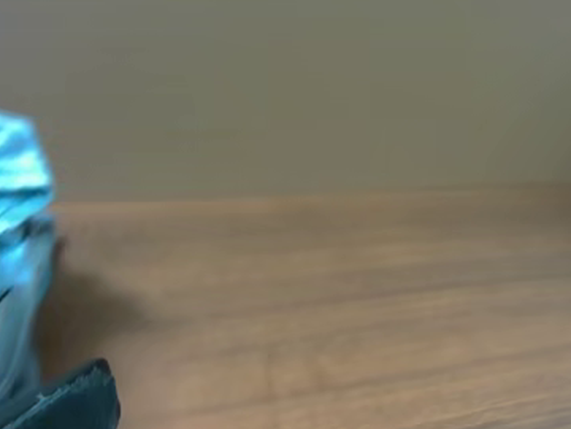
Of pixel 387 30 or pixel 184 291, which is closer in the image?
pixel 184 291

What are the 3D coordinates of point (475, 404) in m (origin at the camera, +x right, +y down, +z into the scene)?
(0.132, 0.133, 0.345)

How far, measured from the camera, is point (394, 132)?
2.083 ft

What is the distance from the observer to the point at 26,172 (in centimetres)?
35.5

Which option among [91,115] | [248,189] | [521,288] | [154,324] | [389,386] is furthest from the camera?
[248,189]

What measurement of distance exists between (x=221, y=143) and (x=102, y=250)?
0.173 meters

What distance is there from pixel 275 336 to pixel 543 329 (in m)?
0.230

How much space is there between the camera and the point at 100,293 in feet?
1.494

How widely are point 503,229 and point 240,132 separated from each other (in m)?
0.330

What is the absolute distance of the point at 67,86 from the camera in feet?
1.796

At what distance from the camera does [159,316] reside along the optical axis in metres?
0.430

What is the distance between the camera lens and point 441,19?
575mm

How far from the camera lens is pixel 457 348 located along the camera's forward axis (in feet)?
1.299

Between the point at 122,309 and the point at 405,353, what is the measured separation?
22.7cm

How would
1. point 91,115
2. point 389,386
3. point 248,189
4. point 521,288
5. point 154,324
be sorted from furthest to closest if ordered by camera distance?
1. point 248,189
2. point 91,115
3. point 521,288
4. point 154,324
5. point 389,386

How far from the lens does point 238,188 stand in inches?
24.98

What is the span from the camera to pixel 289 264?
0.503 metres

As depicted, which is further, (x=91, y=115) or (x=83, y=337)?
(x=91, y=115)

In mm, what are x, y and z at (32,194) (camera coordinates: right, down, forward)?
(-159, -13, 357)

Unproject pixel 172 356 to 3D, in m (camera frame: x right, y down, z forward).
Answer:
(-0.079, 0.102, 0.389)

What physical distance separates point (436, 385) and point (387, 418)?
0.050m

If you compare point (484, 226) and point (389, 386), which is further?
point (484, 226)

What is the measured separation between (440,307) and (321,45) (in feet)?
1.024
